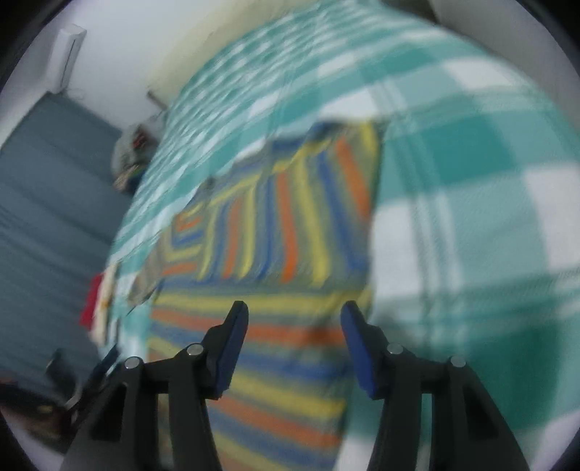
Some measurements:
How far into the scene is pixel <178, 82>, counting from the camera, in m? 1.172 meters
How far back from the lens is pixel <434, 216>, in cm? 12.4 centimeters
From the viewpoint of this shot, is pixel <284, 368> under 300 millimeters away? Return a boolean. true
